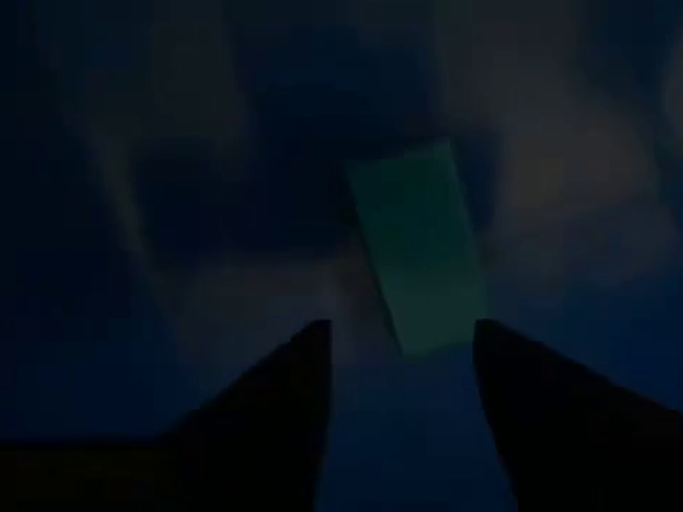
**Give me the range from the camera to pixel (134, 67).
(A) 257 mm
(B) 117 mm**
(B) 117 mm

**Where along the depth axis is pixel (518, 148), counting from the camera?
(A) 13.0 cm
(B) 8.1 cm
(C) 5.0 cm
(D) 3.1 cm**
(A) 13.0 cm

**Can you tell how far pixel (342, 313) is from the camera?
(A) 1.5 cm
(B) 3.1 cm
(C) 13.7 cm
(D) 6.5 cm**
(C) 13.7 cm

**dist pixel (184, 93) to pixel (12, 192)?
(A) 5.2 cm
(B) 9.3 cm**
(A) 5.2 cm

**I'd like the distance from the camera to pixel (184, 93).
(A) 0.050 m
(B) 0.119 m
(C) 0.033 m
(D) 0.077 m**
(B) 0.119 m

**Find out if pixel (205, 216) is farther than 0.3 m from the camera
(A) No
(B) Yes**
(A) No

